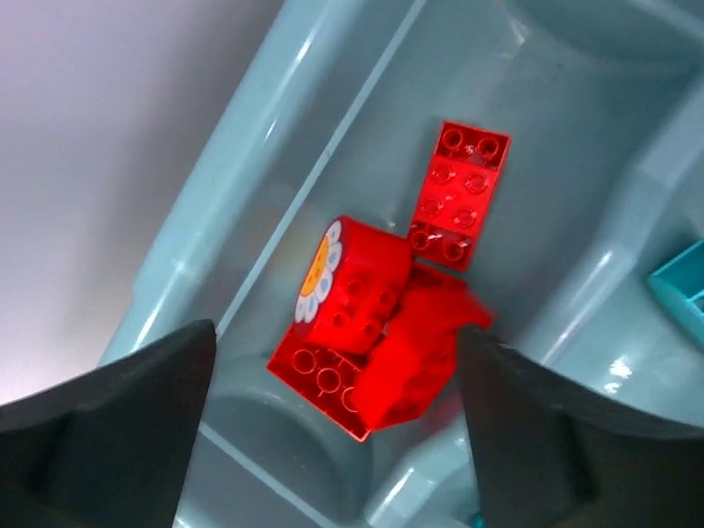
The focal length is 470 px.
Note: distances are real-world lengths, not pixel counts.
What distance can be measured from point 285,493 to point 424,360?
0.326 feet

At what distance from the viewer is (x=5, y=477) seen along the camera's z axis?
0.06 m

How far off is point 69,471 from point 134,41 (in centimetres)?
21.9

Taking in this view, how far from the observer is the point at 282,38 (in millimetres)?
166

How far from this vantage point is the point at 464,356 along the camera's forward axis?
5.39 inches

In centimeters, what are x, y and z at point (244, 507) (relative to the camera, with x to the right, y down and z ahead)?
(-4.8, 10.8, 20.3)

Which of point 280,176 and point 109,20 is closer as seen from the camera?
point 280,176

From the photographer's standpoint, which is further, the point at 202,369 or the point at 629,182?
the point at 629,182

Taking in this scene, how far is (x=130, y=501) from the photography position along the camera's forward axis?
9.2 cm

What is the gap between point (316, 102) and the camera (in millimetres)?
183

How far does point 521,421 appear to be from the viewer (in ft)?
0.30

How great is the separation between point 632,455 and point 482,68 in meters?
0.20

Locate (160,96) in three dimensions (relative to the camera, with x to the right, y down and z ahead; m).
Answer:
(-0.094, -0.083, 0.230)

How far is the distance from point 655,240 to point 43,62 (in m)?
0.31

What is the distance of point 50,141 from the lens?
0.24 metres

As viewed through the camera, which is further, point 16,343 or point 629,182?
point 16,343

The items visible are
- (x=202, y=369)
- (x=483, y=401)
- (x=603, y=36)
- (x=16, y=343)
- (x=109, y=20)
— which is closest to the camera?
(x=483, y=401)

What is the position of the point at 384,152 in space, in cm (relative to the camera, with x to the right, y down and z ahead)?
(1.6, -5.4, 22.7)

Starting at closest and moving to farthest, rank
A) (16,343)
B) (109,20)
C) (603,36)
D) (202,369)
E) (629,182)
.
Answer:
(202,369), (629,182), (603,36), (109,20), (16,343)

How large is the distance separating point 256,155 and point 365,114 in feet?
0.23

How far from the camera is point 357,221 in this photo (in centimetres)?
21.5

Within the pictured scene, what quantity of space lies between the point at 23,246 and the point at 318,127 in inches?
7.09

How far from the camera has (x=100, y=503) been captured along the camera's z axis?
8.1cm
